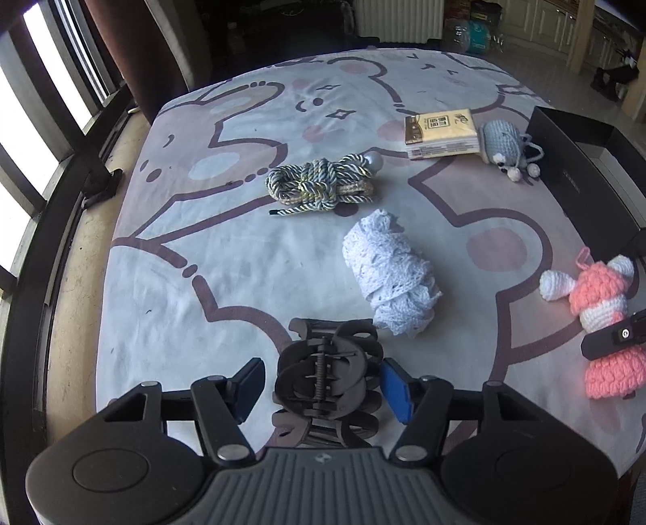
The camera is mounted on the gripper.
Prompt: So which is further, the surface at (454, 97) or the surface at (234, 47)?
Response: The surface at (234, 47)

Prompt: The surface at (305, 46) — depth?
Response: 74.5 centimetres

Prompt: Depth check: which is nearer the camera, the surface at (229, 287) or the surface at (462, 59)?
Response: The surface at (229, 287)

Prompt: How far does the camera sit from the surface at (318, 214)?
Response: 24.6 centimetres

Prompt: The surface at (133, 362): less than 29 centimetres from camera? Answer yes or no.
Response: Yes

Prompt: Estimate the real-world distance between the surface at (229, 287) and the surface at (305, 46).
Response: 96.9 centimetres

